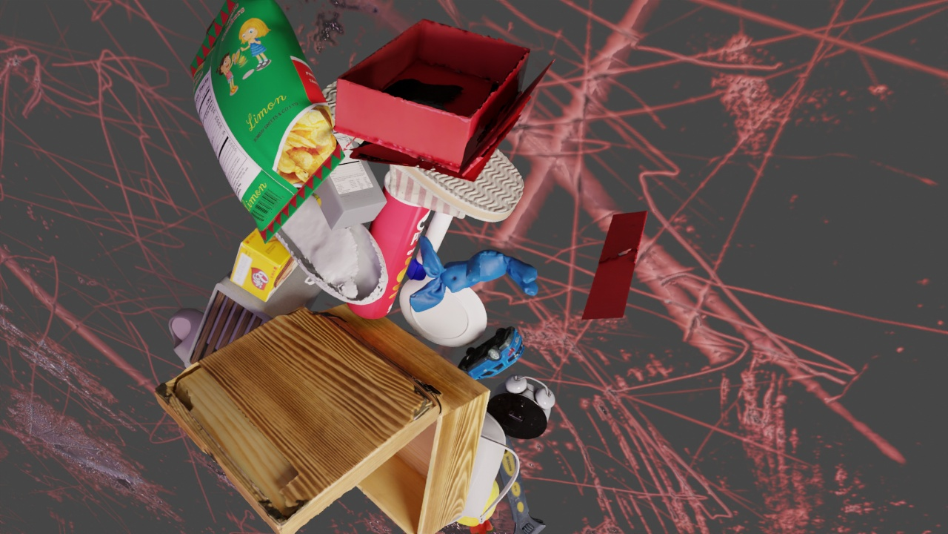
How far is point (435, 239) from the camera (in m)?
0.893
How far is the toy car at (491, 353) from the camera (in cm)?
97.4
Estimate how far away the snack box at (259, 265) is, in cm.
95.6
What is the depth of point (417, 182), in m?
0.763
